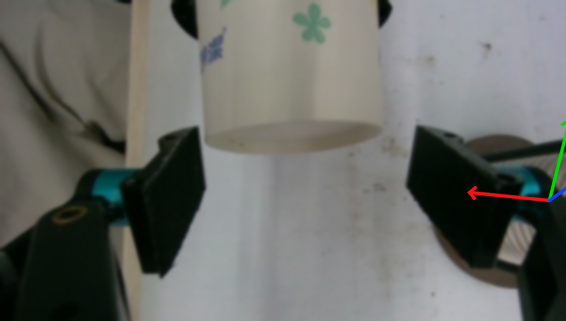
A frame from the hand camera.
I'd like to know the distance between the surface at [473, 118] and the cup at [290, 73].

21.3cm.

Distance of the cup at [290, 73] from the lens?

6.7cm.

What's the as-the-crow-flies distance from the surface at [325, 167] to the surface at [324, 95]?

14.3cm.

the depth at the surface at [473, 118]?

22.3cm.

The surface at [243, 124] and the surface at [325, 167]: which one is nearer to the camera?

The surface at [243, 124].

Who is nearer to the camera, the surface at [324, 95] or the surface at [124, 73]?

The surface at [324, 95].

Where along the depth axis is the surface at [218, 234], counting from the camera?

19.6cm.

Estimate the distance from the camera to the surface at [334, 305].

19.8cm.

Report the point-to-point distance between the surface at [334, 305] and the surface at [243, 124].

17.1cm.

